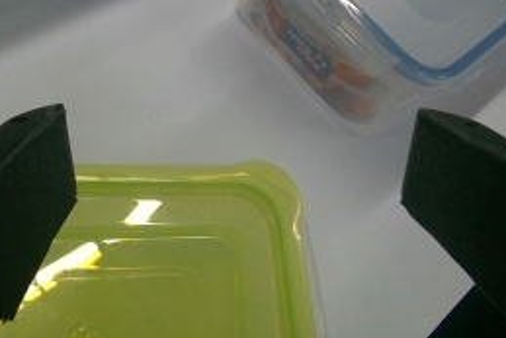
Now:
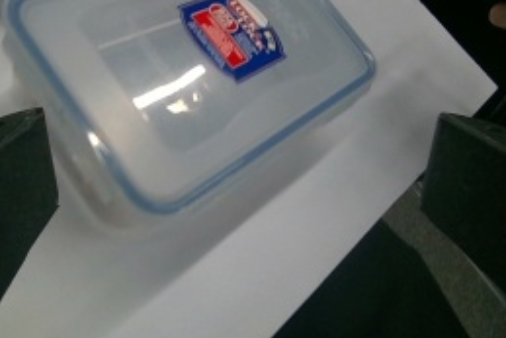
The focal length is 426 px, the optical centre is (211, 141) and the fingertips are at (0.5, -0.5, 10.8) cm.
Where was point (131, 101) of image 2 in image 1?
out of view
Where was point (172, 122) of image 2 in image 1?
out of view
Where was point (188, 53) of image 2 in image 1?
out of view
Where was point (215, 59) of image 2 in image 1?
out of view
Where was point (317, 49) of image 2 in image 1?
out of view
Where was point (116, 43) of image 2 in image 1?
out of view
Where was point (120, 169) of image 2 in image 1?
[390, 42]
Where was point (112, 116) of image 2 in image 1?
out of view
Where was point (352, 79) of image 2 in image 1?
out of view
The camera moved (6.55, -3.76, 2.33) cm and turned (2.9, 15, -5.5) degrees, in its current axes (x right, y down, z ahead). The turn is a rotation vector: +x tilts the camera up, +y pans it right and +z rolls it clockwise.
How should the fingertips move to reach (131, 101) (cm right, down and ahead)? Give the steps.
Same point in image 1: out of view, so can't triangulate
Depth by eye ≈ 18.1 cm
Right of the camera = (x - centre x) × depth / focal length = (131 - 211) × 18.1 / 426 = -3.4 cm
Down from the camera = (y - centre y) × depth / focal length = (101 - 141) × 18.1 / 426 = -1.7 cm
Offset = (right, down, depth) - fingertips = (-3.4, -1.7, 18.1) - (0.5, -0.5, 10.8) = (-3.9, -1.2, 7.3) cm
Between the fingers? no
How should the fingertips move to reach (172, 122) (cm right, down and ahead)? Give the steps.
Same point in image 1: out of view, so can't triangulate
Depth by eye ≈ 18.5 cm
Right of the camera = (x - centre x) × depth / focal length = (172 - 211) × 18.5 / 426 = -1.7 cm
Down from the camera = (y - centre y) × depth / focal length = (122 - 141) × 18.5 / 426 = -0.8 cm
Offset = (right, down, depth) - fingertips = (-1.7, -0.8, 18.5) - (0.5, -0.5, 10.8) = (-2.2, -0.3, 7.7) cm
Between the fingers? no
